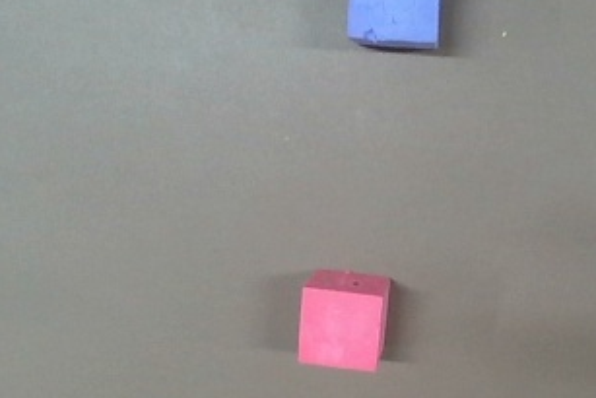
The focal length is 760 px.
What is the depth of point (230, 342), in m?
0.623
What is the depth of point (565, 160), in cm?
57.8
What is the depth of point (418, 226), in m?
0.595
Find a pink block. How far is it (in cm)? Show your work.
Location: (342, 301)
Endpoints: (337, 365), (348, 273)
Apparent size = sqrt((348 - 337)^2 + (365 - 273)^2) = 93 px
True size: about 7.2 cm
Distance = focal length * true size / apparent size = 760 * 7.2 / 93 = 58.8 cm
